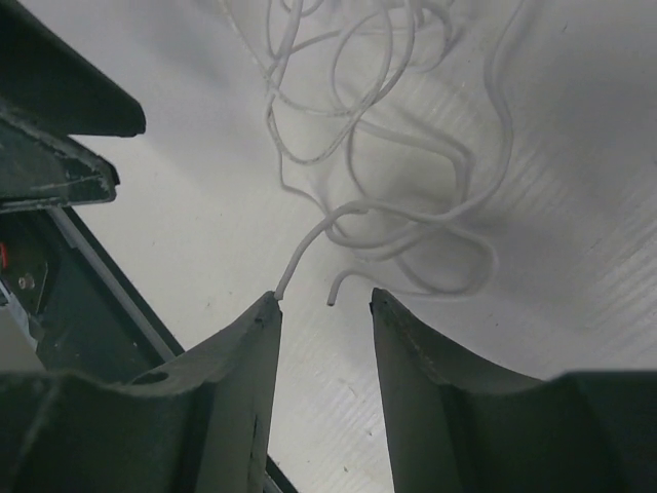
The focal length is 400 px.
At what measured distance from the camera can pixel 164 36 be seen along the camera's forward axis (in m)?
0.211

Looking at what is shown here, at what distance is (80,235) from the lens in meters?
0.300

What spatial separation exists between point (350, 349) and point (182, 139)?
14.4cm

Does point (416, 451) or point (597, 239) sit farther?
point (597, 239)

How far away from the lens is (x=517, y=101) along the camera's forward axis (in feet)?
0.431

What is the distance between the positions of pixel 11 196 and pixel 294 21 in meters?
0.125

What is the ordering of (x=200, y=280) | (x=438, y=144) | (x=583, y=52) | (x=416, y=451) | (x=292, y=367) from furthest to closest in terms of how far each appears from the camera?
(x=200, y=280), (x=292, y=367), (x=438, y=144), (x=583, y=52), (x=416, y=451)

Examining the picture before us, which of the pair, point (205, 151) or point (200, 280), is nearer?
point (205, 151)

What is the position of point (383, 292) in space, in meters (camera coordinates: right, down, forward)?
(0.020, 0.015, 0.146)

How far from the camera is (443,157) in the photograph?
147 millimetres

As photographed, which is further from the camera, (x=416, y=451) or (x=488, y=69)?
(x=488, y=69)

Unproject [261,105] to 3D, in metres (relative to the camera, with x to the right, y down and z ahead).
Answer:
(-0.032, -0.068, 0.186)

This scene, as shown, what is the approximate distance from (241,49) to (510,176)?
5.26 inches

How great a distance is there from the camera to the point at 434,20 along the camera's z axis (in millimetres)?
140

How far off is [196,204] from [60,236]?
166mm

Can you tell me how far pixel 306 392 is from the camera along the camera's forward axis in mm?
204

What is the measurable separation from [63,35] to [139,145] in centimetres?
10.2

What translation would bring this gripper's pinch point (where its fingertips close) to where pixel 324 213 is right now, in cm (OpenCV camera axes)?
(-0.1, -3.5, 2.9)

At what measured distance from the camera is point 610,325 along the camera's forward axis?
12.8 centimetres

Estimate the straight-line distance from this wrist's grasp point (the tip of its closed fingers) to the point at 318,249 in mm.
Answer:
40

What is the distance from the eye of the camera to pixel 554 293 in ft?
0.444

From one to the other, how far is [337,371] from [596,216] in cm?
12.4

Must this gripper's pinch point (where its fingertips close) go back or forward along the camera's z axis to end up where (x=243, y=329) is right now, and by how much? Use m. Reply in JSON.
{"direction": "back", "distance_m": 0.043}

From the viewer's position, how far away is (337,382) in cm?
19.2

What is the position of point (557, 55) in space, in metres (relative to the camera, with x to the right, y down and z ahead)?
(0.071, -0.061, 0.123)

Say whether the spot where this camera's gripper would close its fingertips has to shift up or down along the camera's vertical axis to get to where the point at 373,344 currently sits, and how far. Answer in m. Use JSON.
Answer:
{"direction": "down", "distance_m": 0.023}

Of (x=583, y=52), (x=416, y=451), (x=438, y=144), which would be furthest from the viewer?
(x=438, y=144)
